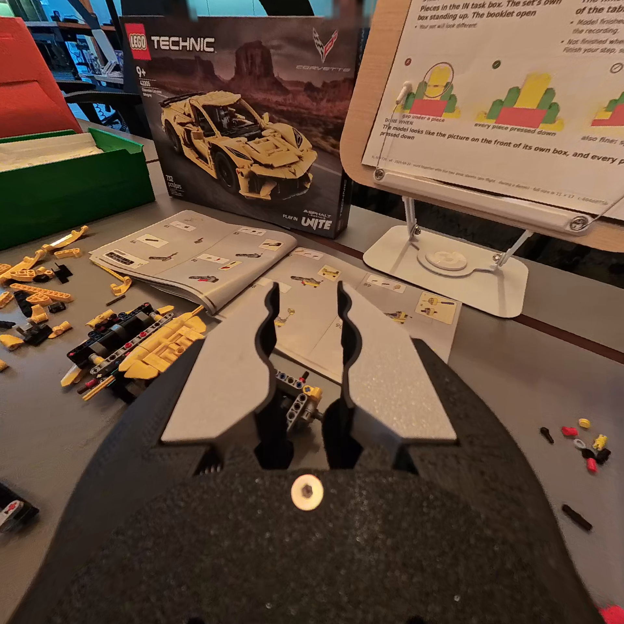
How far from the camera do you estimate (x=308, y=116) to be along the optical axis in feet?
1.185

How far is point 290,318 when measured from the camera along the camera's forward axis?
316 mm

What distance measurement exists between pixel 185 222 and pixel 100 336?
0.959 feet

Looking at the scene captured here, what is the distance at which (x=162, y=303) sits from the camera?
335 mm

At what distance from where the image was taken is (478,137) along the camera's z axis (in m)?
0.262

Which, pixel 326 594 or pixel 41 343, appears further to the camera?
pixel 41 343

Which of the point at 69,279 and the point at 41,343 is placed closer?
the point at 41,343

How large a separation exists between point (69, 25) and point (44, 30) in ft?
1.911

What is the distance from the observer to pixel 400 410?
0.226ft

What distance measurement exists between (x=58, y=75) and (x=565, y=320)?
543.3 cm

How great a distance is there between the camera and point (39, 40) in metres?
3.024

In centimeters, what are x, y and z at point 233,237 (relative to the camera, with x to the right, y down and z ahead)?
(-13.1, -12.4, 43.7)

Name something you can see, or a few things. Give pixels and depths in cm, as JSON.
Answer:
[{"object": "open instruction booklet", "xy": [203, 256], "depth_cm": 39.4}, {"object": "grey table", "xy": [539, 371], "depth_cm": 27.9}]

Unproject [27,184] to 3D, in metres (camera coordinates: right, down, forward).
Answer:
(-0.420, -0.188, 0.387)

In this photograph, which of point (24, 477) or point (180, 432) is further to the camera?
point (24, 477)

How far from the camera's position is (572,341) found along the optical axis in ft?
1.018

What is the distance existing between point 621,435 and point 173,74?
0.707 m

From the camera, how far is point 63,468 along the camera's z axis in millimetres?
201
